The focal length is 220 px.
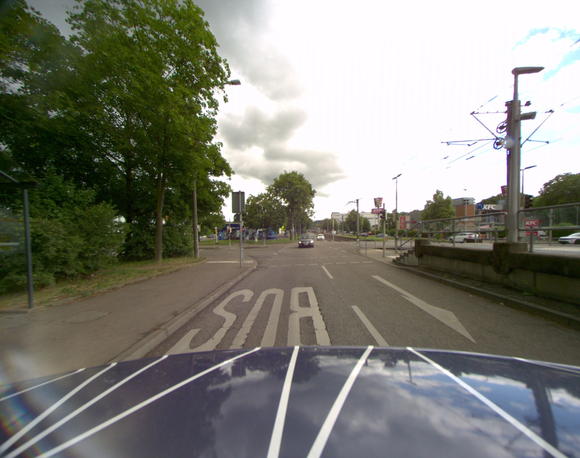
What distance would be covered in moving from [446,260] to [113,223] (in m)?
10.4

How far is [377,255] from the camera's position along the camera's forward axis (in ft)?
46.3

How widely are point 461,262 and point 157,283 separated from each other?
9.32m

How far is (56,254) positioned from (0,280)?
58.6 inches

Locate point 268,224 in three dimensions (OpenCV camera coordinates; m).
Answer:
(-4.01, -0.79, 42.89)

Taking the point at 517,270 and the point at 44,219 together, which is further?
the point at 44,219

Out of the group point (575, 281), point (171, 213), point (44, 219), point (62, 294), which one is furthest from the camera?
point (171, 213)

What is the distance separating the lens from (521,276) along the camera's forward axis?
425 cm

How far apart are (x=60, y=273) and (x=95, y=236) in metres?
1.25

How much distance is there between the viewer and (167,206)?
1369 cm

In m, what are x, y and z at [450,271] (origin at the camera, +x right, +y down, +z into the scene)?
(4.93, 1.30, 6.46)

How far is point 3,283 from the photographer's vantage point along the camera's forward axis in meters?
5.71

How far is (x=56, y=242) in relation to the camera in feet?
17.7

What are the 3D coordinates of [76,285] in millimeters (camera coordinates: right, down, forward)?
(-6055, 1623, 6393)

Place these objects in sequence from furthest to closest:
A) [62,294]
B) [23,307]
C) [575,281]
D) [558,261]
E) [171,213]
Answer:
1. [171,213]
2. [62,294]
3. [23,307]
4. [558,261]
5. [575,281]

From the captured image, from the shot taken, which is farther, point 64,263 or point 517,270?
point 64,263

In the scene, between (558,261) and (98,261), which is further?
(98,261)

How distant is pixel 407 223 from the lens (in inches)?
2724

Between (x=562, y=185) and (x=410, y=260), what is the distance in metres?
94.8

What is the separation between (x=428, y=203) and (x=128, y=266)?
46361 mm

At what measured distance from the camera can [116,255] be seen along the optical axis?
23.1 feet

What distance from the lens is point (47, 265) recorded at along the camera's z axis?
17.2 ft

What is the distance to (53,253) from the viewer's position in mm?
5388
